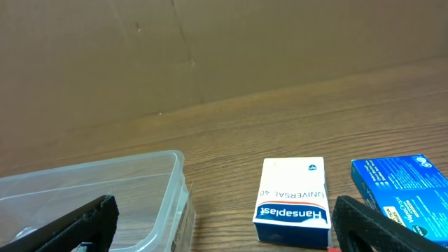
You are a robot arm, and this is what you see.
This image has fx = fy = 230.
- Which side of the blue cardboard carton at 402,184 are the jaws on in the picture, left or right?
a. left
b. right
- a
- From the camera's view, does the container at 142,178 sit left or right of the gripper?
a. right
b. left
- b
